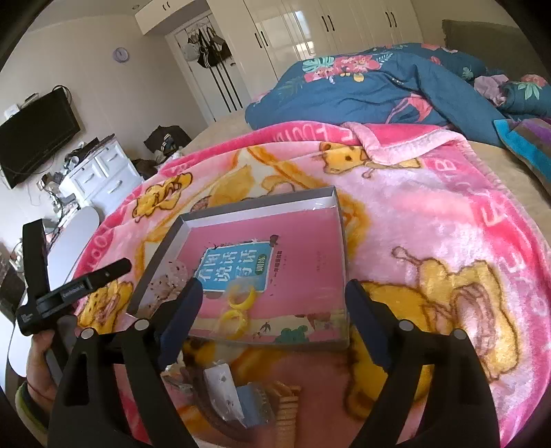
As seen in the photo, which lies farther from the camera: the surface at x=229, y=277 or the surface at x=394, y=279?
The surface at x=229, y=277
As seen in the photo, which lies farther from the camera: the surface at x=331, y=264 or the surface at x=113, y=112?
The surface at x=113, y=112
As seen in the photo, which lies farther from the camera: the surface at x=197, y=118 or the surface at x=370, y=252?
The surface at x=197, y=118
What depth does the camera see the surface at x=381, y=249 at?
9.4 inches
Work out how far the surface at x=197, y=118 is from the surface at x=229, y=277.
132.0 inches
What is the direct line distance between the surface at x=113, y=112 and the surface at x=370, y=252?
93.6 inches
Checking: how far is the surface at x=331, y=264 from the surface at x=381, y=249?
2.6 inches
